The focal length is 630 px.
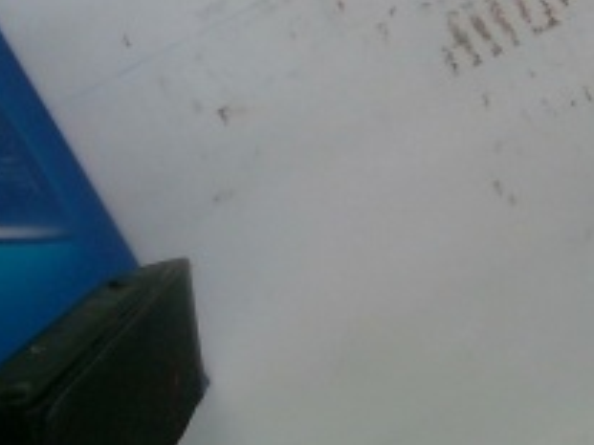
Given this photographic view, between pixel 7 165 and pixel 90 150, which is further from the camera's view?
pixel 90 150

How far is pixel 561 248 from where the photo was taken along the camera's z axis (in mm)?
307

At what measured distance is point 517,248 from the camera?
309mm

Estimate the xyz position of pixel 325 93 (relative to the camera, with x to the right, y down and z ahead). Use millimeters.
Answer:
(16, -64, 316)

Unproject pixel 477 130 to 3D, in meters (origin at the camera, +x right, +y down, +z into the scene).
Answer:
(0.092, -0.047, 0.309)

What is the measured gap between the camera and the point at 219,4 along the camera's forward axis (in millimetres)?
320

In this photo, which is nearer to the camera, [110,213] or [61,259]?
[61,259]

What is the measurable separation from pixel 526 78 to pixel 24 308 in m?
0.245

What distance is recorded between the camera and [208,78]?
12.63 inches

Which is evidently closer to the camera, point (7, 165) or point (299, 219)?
point (7, 165)

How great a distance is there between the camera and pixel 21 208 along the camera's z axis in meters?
0.256

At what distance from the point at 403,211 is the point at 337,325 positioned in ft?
0.222

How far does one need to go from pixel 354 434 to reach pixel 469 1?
0.230 m

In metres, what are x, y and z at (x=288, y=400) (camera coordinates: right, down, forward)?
(-0.003, 0.091, 0.322)

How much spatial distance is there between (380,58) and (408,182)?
63 millimetres

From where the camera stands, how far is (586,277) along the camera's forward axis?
1.005 ft

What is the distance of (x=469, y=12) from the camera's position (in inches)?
12.16

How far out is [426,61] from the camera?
0.311 meters

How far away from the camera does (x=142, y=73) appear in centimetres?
32.4

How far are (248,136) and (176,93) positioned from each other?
4.0 cm

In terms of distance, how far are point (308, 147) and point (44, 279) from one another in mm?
135
